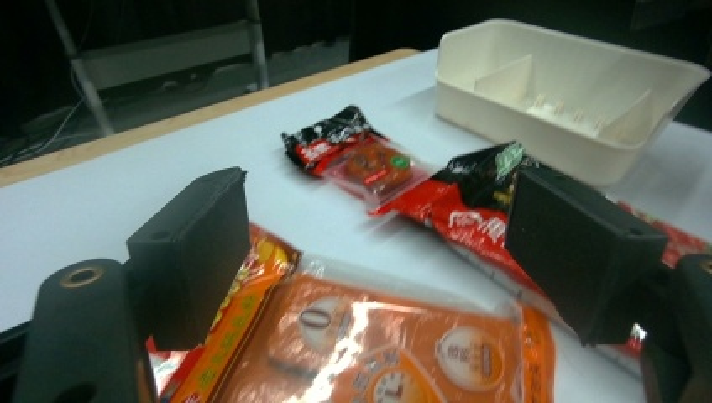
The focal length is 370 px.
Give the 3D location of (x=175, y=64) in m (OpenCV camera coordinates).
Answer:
(-0.803, -0.611, 1.612)

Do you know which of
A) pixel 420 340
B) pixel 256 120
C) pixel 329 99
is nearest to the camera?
pixel 420 340

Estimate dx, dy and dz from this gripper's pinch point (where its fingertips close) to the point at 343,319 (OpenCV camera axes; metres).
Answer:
(-0.012, 0.074, 0.107)

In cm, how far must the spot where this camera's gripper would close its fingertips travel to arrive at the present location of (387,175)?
22.2

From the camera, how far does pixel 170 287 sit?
0.072 metres

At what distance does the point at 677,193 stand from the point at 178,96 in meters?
2.107

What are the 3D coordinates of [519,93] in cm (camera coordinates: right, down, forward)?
(21.2, -14.1, 47.1)

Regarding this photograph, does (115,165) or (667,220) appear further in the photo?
(115,165)

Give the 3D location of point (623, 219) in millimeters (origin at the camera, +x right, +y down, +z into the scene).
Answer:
(55, 4, 75)

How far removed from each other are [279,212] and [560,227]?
0.257 m

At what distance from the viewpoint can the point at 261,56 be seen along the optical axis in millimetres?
1811

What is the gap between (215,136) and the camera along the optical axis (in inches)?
16.09

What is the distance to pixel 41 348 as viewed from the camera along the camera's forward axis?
51 mm

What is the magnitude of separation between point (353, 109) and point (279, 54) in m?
2.277

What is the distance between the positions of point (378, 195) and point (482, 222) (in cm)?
8.6

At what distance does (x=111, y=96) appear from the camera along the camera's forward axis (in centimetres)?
182.6

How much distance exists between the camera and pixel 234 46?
1753 millimetres

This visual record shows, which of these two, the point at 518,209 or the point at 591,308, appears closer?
the point at 591,308

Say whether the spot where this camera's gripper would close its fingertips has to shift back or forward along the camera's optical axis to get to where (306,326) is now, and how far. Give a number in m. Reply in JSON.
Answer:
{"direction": "forward", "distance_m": 0.104}

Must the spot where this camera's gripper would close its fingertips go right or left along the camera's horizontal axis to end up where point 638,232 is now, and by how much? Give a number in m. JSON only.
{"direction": "right", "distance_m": 0.050}

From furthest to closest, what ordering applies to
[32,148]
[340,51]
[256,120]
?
[340,51] → [32,148] → [256,120]

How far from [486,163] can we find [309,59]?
232.2cm

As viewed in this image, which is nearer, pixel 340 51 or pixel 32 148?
pixel 32 148

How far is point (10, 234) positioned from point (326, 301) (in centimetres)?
26.4

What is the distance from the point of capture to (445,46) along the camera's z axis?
0.425 metres

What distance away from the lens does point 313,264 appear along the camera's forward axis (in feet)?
0.888

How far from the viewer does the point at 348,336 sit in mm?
206
